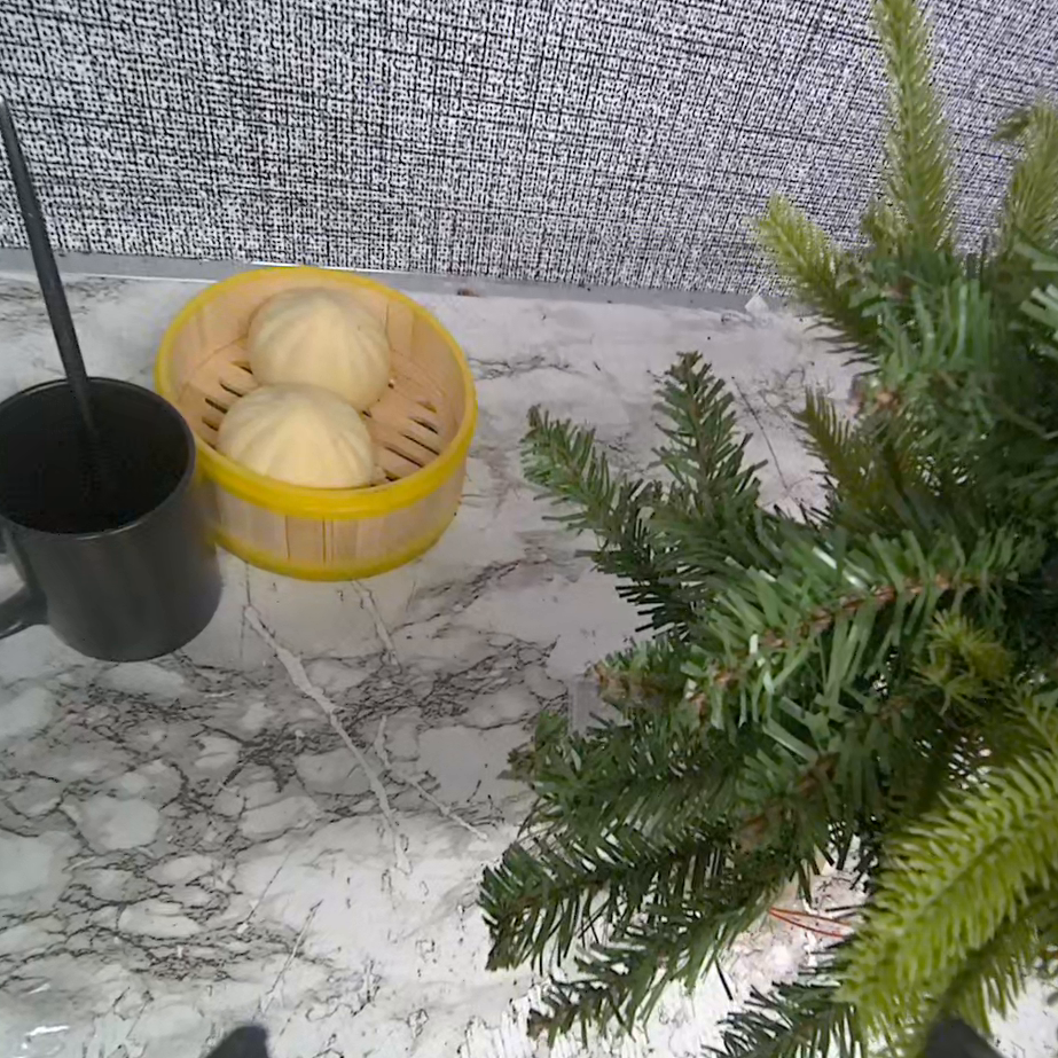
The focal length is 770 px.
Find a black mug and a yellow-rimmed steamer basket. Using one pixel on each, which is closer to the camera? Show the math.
Black mug: at (103, 537), depth ≈ 29.8 cm
Yellow-rimmed steamer basket: at (302, 532), depth ≈ 38.5 cm
Compare the depths: 29.8 < 38.5
Closer: black mug
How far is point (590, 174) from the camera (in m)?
0.568
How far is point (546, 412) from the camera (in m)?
0.528
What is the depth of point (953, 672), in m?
0.185
